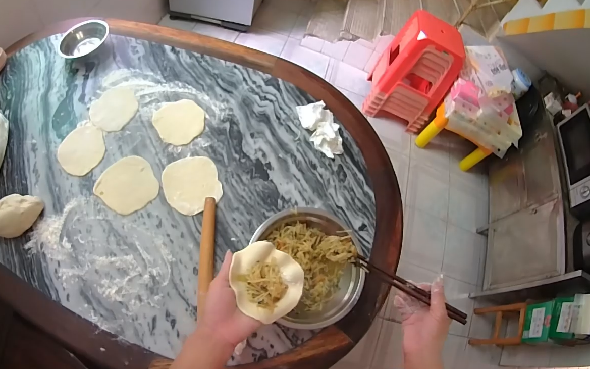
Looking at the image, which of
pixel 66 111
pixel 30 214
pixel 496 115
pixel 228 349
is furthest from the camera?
pixel 496 115

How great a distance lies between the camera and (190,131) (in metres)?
0.633

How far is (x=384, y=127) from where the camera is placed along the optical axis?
6.418 feet

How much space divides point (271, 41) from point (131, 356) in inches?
79.04

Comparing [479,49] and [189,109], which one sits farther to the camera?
[479,49]

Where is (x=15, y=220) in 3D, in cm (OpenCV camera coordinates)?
(-55.9, 6.7, 43.5)

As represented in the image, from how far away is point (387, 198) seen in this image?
2.251ft

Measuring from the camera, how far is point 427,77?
60.38 inches

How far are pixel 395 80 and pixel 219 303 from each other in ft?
5.081

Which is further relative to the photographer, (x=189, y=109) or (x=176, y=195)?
(x=189, y=109)

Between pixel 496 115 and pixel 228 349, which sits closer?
pixel 228 349

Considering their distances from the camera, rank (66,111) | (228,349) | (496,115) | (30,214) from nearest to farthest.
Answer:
(228,349)
(30,214)
(66,111)
(496,115)

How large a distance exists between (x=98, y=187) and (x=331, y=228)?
0.483m

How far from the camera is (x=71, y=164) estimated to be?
544mm

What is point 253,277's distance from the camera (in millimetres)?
417

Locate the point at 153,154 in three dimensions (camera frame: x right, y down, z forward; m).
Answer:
(-0.292, -0.065, 0.597)

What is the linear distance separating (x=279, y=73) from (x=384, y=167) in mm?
351

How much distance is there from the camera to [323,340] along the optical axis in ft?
1.753

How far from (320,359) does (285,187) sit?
1.150ft

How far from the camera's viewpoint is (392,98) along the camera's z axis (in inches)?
67.22

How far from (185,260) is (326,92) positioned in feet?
1.708

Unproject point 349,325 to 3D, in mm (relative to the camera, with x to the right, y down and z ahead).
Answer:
(113, 273, 557)

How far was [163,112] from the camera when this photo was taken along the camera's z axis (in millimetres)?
639
